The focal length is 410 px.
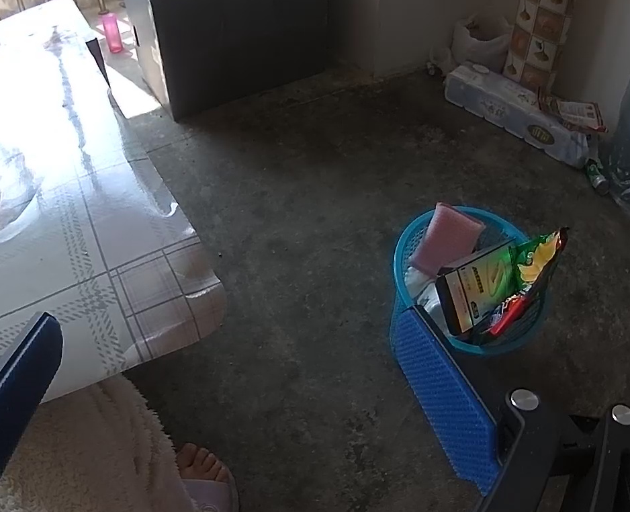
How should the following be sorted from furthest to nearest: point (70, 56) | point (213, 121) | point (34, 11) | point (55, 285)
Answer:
point (213, 121)
point (34, 11)
point (70, 56)
point (55, 285)

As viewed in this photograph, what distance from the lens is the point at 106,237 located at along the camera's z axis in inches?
9.49

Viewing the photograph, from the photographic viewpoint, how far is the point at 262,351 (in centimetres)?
71.9

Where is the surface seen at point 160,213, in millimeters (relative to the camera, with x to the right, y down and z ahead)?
(-102, -27, 259)

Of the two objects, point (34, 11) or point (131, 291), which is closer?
point (131, 291)

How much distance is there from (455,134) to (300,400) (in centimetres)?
87.1

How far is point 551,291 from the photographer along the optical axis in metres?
0.828

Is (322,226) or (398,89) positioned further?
(398,89)

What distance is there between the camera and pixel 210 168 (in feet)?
3.253

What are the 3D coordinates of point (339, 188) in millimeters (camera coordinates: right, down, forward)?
(60, -158, 975)

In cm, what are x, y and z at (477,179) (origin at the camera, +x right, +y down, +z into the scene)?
(43.7, -18.4, 102.7)

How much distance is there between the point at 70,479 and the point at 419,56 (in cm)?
151.0

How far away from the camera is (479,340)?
0.515 metres

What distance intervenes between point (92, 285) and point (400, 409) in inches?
23.00

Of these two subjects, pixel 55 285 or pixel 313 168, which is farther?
pixel 313 168

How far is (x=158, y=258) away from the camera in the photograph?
23.5 centimetres

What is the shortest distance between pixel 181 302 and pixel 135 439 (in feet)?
0.533

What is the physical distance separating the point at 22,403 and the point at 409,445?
2.173ft

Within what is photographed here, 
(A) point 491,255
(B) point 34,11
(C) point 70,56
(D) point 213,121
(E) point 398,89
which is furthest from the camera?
(E) point 398,89

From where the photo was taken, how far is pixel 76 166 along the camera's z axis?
0.926ft

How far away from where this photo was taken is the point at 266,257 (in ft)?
2.769

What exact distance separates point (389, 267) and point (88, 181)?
2.181ft

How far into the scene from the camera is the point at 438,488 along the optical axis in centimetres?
58.4
